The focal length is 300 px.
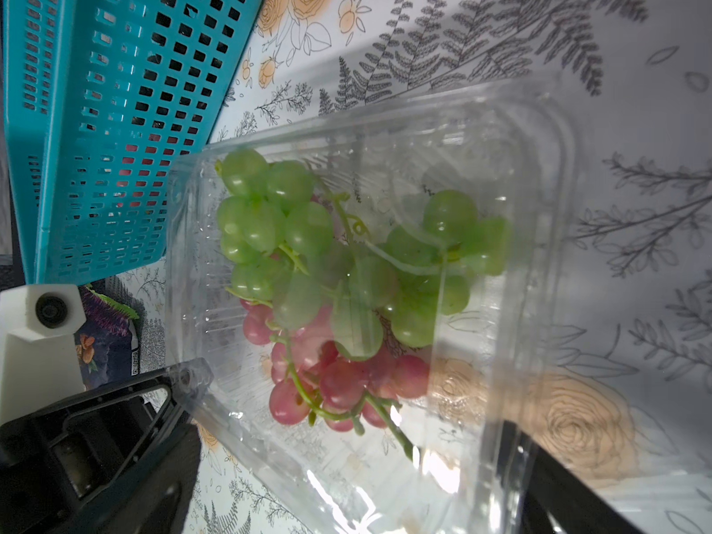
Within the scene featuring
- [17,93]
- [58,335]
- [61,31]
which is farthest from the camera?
[17,93]

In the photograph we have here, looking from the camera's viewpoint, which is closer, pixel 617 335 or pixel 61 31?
pixel 617 335

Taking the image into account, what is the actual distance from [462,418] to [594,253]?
0.274ft

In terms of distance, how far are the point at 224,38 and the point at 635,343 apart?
0.885 ft

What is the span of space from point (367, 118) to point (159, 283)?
12.13 inches

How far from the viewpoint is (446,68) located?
0.450 feet

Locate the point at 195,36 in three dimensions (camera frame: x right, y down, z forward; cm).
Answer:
(-10.5, -13.9, 19.0)

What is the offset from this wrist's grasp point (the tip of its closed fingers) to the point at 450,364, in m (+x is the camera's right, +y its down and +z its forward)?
(0.045, -0.011, 0.040)

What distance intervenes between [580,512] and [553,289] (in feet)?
0.231

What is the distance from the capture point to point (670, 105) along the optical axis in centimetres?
9.8

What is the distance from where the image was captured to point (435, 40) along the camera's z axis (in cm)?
14.0

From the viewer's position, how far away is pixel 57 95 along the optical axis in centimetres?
15.8

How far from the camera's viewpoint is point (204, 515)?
29.9 cm

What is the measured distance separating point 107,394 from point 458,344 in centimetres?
19.9

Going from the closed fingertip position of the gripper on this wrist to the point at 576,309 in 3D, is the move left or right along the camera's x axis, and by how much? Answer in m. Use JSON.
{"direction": "right", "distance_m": 0.084}

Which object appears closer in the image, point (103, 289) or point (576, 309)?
point (576, 309)

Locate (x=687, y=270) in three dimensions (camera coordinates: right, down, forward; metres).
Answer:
(0.102, 0.001, 0.097)

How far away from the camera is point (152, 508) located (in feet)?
0.244

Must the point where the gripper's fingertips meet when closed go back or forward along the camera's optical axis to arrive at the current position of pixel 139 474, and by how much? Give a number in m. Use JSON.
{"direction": "back", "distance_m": 0.024}

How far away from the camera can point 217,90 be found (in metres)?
0.227

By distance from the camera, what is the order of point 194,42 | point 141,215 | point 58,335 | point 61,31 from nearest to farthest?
1. point 61,31
2. point 58,335
3. point 194,42
4. point 141,215

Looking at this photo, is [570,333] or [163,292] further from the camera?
[163,292]

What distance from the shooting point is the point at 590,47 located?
108 millimetres

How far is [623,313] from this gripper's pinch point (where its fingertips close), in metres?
0.102

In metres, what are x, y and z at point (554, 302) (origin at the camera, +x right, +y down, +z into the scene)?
(0.075, 0.013, 0.117)

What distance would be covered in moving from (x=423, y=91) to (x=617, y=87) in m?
0.071

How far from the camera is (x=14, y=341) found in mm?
158
